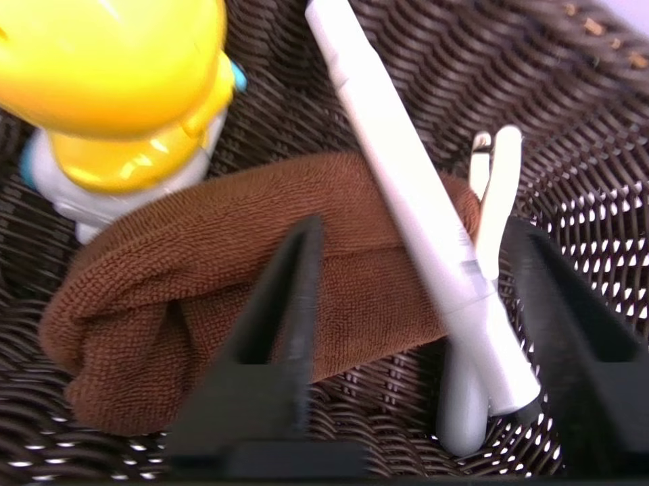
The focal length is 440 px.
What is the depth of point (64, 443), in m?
0.112
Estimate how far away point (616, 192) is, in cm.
20.9
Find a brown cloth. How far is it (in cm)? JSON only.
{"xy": [184, 254], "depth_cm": 10.8}
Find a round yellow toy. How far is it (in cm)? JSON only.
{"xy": [111, 69], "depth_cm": 8.2}
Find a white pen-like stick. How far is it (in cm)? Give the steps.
Pixel: (436, 240)
Edges: (392, 216), (444, 190)
Size in the image = √((444 - 392)² + (216 - 190)²) = 58 px
Actual size ≈ 1.8 cm
Distance = focal length · actual size / size in the image = 440 · 1.8 / 58 = 13.7 cm
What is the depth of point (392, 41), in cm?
17.8
